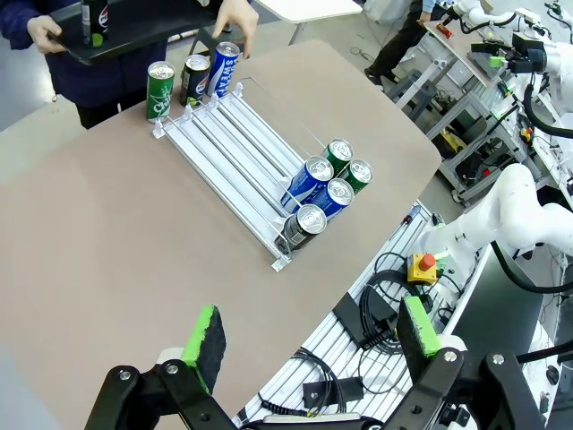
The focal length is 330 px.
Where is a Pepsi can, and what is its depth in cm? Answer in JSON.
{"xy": [337, 194], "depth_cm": 53.9}
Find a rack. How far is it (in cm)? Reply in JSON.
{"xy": [242, 157], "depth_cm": 66.7}
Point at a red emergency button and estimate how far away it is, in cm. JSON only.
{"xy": [426, 263], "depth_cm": 80.4}
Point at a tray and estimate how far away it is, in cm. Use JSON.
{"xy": [140, 22], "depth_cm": 55.2}
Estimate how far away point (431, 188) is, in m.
2.25
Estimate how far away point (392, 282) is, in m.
0.87
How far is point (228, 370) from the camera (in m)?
0.49
